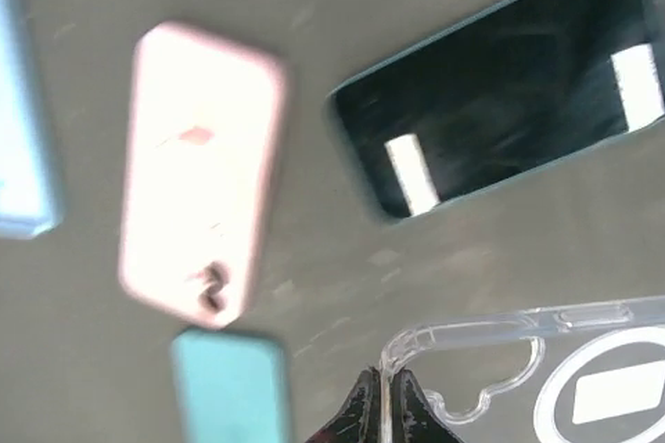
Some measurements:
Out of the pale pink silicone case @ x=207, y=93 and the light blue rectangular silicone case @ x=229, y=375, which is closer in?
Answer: pale pink silicone case
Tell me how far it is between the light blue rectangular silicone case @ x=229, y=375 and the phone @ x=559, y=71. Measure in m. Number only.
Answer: 0.253
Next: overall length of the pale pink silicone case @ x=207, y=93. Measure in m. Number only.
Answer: 0.156
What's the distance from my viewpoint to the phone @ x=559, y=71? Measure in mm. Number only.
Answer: 232
